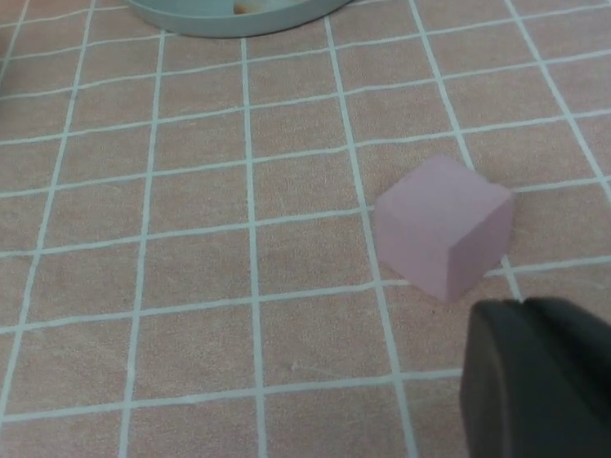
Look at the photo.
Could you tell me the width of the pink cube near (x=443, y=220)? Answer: 5.1 cm
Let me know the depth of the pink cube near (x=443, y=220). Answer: 25.6 cm
